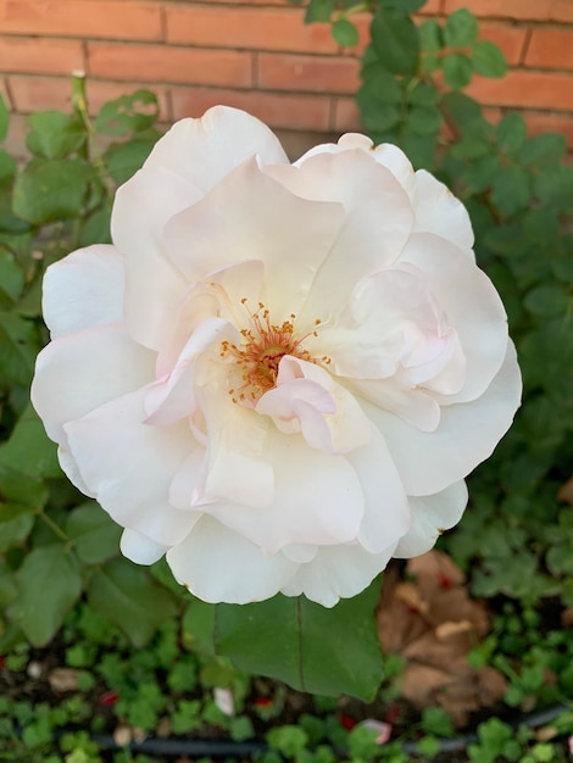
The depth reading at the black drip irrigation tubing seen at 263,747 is 1189 mm.
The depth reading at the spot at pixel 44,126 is 939 mm.
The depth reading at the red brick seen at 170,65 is 1431 mm.
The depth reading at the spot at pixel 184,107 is 1466 mm.
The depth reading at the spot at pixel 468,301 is 699 mm.
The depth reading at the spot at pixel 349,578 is 722 mm.
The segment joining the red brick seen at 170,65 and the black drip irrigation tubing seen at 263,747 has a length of 798 mm.
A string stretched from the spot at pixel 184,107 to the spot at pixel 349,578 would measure 890 mm.
